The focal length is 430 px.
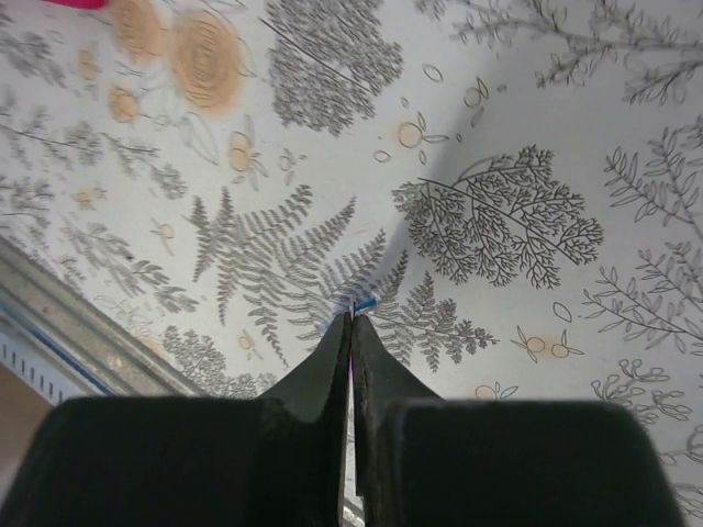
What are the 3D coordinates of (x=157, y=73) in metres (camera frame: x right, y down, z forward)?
(-0.091, -0.090, 0.197)

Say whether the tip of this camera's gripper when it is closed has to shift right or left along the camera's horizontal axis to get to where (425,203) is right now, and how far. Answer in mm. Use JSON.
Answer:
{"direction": "right", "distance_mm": 28}

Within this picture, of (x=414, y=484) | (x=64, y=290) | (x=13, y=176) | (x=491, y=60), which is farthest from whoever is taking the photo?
(x=64, y=290)

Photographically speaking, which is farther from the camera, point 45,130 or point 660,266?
point 45,130

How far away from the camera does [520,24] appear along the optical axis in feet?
0.441

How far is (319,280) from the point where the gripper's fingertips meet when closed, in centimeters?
5.6

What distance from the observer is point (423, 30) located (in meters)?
0.146

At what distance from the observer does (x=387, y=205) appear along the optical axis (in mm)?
175

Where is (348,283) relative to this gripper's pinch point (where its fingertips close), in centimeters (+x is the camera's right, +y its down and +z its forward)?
(-0.2, -1.2, 4.6)

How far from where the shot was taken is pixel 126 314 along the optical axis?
0.272 m

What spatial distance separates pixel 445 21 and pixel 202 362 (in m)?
0.218

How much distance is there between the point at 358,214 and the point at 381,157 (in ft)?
0.085

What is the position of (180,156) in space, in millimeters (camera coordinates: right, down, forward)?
(-85, -55, 209)

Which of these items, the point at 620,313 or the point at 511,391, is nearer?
the point at 620,313

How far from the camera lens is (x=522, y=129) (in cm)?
14.5

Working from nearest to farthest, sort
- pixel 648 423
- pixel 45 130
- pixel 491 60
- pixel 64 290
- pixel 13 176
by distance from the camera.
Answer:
pixel 491 60
pixel 648 423
pixel 45 130
pixel 13 176
pixel 64 290

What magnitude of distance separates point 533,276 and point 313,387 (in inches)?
4.30

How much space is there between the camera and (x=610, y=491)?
30mm

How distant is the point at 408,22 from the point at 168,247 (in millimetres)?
166

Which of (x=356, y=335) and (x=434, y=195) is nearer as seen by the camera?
(x=356, y=335)

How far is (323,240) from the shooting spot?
0.193 metres

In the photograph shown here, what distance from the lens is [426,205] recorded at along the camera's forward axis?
6.61 inches

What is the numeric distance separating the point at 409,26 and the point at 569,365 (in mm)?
139

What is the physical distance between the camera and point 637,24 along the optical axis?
4.85 inches

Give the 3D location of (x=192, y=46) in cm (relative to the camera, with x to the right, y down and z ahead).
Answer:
(-7.0, -9.6, 18.4)

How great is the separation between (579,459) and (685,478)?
7.31 inches

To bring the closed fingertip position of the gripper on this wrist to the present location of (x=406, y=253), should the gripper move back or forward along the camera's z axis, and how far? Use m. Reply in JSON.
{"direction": "forward", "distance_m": 0.029}
